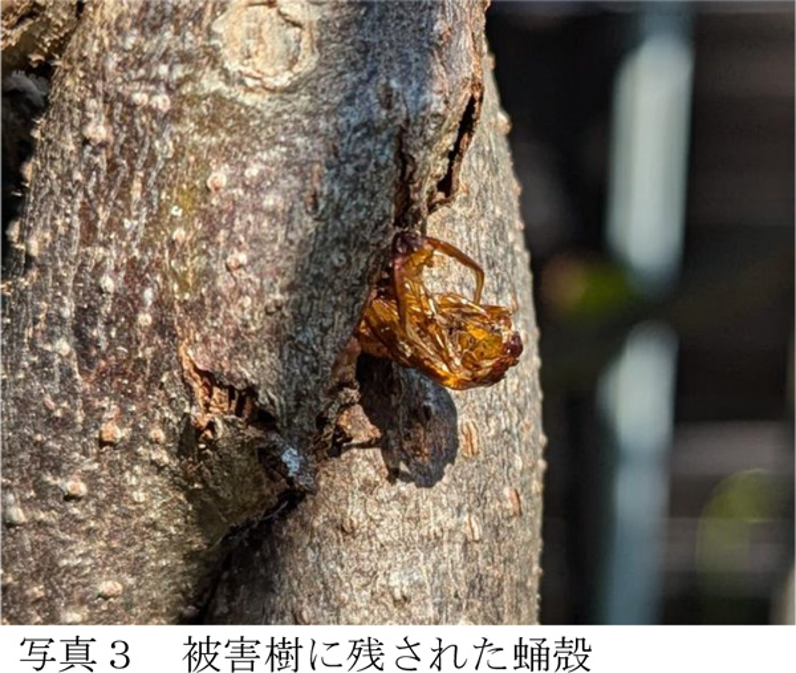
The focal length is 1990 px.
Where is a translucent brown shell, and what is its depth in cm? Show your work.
Location: (437, 321)
Opposite edges: (382, 278), (504, 374)
Size in pixels = sqrt((504 - 382)^2 + (374 - 278)^2) = 155 px
Physical size: about 1.4 cm
Distance from the camera = focal length * physical size / size in pixels = 1990 * 1.4 / 155 = 18.0 cm
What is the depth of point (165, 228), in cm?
17.3
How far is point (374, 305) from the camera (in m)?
0.178
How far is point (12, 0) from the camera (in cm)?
18.1
